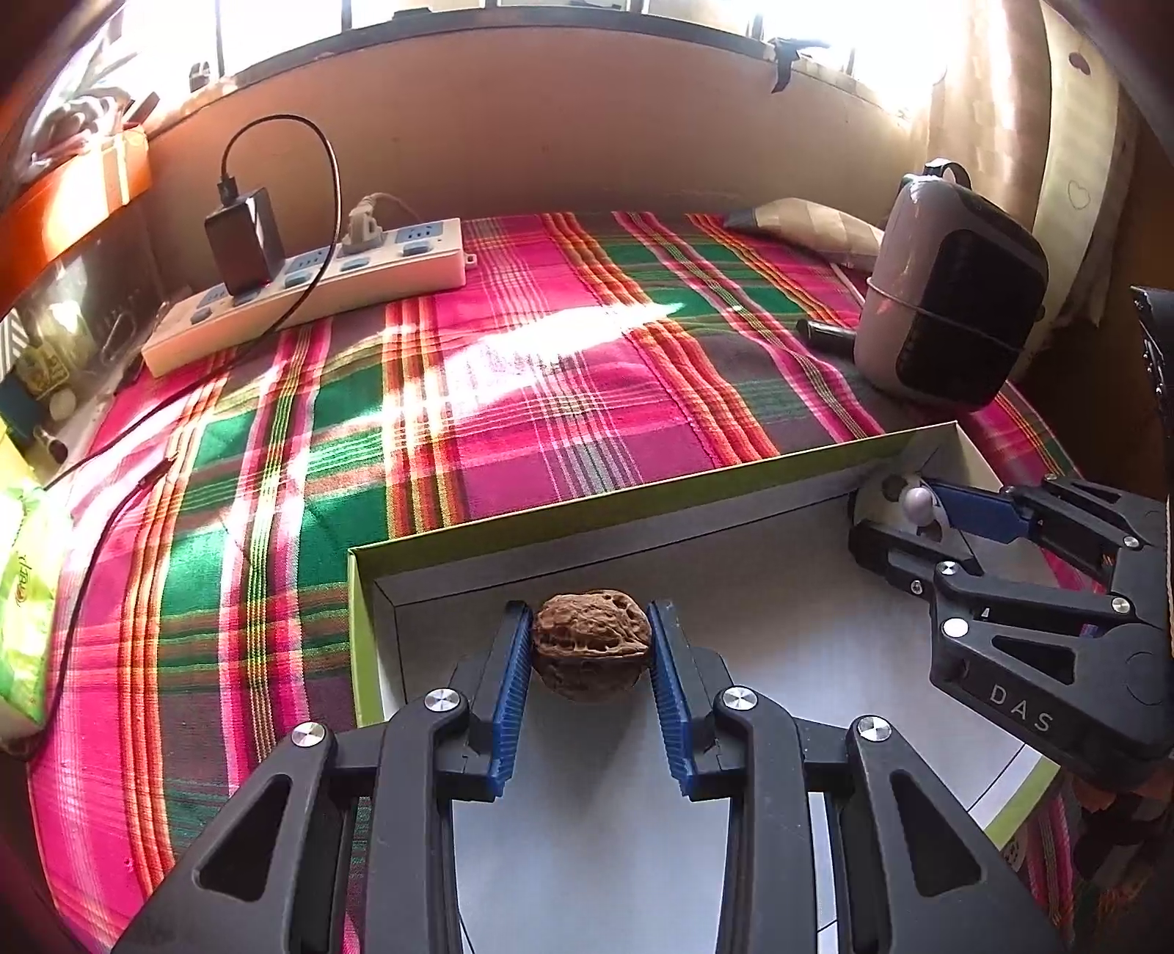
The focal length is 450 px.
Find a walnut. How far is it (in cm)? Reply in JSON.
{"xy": [593, 641], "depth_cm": 10.1}
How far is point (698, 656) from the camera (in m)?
0.091
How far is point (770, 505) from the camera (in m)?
0.152
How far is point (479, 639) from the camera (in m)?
0.127
